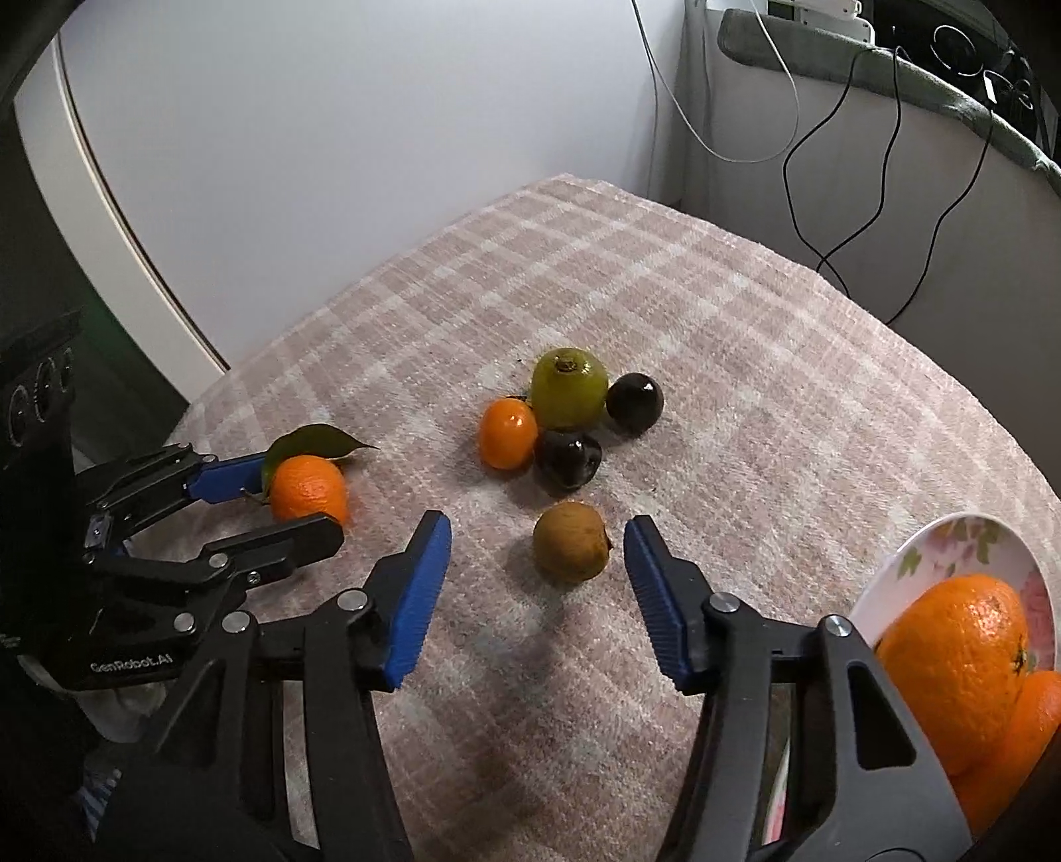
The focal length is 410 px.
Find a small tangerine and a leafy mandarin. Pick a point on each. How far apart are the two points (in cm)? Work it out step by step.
Small tangerine: pixel (508, 433), depth: about 15.7 cm
Leafy mandarin: pixel (309, 489), depth: about 13.7 cm
Difference across the image: about 7.9 cm
Depth difference = 15.7 - 13.7 = 2.0 cm
Distance = sqrt(difference across the image^2 + depth difference^2) = sqrt(7.9^2 + 2.0^2) = 8.1 cm
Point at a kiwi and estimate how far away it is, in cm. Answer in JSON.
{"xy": [572, 541], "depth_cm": 12.5}
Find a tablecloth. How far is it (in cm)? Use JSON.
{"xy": [763, 345], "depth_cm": 18.6}
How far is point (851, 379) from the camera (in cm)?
16.7
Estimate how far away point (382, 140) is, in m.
0.233
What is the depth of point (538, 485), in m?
0.160
